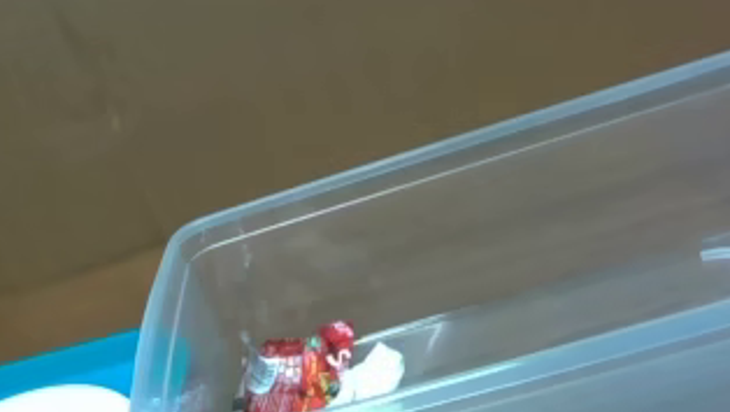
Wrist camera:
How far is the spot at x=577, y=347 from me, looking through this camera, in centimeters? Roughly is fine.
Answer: ~25 centimeters
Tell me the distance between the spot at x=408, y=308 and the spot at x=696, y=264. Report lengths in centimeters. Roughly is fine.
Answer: ~15 centimeters
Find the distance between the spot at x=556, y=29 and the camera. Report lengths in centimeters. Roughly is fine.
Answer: ~60 centimeters
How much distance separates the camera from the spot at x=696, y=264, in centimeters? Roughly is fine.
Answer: ~43 centimeters
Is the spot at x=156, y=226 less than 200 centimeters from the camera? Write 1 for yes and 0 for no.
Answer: 1
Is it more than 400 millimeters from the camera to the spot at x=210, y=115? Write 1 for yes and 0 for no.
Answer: 1
